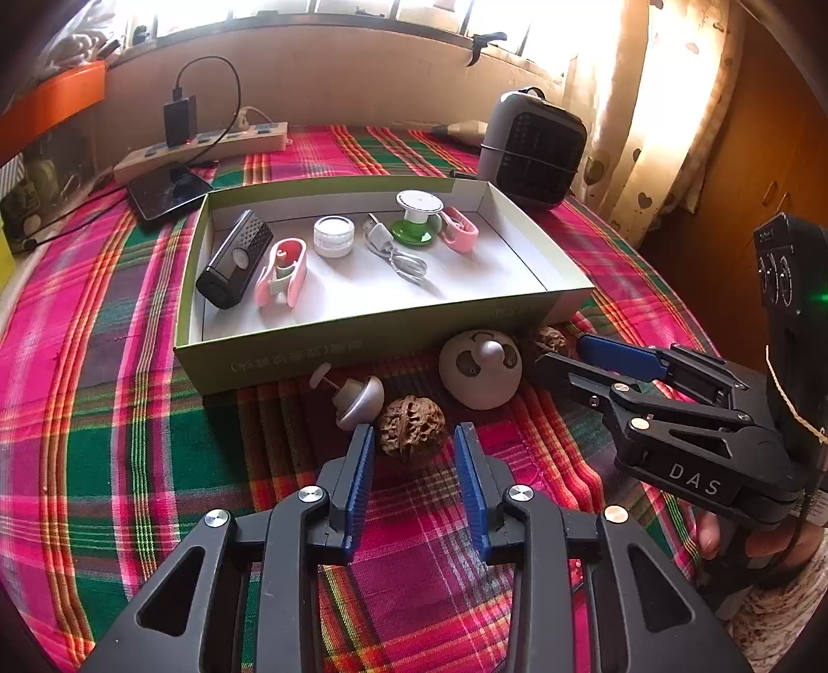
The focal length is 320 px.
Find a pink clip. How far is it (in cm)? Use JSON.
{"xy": [458, 232], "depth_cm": 22.4}
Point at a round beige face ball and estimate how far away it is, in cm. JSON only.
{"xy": [481, 367], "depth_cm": 14.8}
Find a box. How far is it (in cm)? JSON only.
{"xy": [513, 251], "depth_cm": 25.7}
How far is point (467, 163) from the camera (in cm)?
40.6
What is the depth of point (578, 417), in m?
0.17
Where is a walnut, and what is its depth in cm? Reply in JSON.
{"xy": [412, 424], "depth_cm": 12.0}
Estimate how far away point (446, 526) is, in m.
0.12
